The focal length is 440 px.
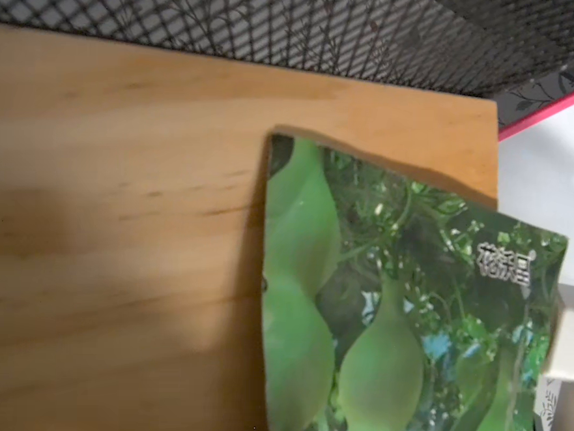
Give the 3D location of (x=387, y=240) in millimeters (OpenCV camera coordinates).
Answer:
(24, 6, 107)

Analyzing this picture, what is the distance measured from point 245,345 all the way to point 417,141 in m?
0.07

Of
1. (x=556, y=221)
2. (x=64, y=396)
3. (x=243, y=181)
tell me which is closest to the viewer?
(x=64, y=396)

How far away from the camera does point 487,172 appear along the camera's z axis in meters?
0.14

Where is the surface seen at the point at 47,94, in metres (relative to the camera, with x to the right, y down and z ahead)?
(-0.040, -0.019, 0.076)

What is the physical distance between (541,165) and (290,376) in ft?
0.87

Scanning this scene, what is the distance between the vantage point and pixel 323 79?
0.357 feet

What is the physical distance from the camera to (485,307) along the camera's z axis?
11.5cm

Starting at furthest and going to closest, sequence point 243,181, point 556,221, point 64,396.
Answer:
point 556,221, point 243,181, point 64,396

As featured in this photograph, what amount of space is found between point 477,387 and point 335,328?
0.04m

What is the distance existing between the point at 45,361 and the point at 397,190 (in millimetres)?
84

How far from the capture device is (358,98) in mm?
114

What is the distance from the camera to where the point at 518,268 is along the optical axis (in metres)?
0.12

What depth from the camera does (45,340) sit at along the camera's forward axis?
2.88 inches

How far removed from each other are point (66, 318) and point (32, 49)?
0.139ft

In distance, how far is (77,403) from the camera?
7.5cm

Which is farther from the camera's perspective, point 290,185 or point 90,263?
point 290,185

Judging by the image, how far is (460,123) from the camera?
134mm

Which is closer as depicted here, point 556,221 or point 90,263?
point 90,263

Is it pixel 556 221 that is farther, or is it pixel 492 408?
pixel 556 221

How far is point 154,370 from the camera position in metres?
0.08

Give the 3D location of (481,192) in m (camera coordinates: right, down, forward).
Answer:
(0.060, -0.006, 0.137)

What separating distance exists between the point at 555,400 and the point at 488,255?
0.11 metres
